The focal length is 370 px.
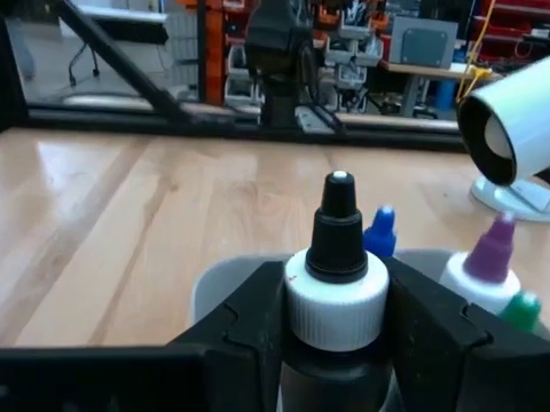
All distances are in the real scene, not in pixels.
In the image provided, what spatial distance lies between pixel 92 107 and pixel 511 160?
552 mm

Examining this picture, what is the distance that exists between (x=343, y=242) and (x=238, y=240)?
24.3cm

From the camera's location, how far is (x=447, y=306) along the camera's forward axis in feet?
0.239

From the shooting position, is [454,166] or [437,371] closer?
[437,371]

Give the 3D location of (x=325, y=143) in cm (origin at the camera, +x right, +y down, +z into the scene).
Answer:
(7.5, -9.1, 54.1)

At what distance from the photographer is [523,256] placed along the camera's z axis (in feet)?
1.071

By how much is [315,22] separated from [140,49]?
6.416ft

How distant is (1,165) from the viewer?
1.356 feet

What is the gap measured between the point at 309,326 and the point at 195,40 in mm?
2489

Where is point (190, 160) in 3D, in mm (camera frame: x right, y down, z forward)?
(-101, -55, 459)

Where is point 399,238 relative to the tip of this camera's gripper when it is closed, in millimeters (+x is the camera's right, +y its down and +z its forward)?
(99, 11, 232)

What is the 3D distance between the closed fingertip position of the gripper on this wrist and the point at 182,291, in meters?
0.179

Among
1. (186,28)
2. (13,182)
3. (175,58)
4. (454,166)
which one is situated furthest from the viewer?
(175,58)

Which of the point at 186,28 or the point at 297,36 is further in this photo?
the point at 186,28

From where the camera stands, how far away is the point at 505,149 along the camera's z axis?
0.375 meters

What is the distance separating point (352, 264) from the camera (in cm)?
8.4

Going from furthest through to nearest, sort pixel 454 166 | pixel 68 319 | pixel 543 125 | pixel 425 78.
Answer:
pixel 425 78, pixel 454 166, pixel 543 125, pixel 68 319

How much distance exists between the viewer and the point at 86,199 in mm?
363

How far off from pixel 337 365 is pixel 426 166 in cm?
46.7

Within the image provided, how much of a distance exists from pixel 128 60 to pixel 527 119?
460 mm

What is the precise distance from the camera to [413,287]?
8.3 cm

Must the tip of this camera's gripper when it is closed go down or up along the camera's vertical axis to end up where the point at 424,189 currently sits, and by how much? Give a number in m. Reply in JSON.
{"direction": "up", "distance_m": 0.039}

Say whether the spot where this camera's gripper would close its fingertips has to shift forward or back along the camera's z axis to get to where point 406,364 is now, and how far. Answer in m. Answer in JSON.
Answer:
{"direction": "back", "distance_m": 0.025}

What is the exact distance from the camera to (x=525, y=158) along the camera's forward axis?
1.126ft

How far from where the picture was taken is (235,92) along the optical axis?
2.114 m

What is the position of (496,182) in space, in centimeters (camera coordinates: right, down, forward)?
(24.5, -2.6, 39.7)

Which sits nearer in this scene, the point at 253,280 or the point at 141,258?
the point at 253,280
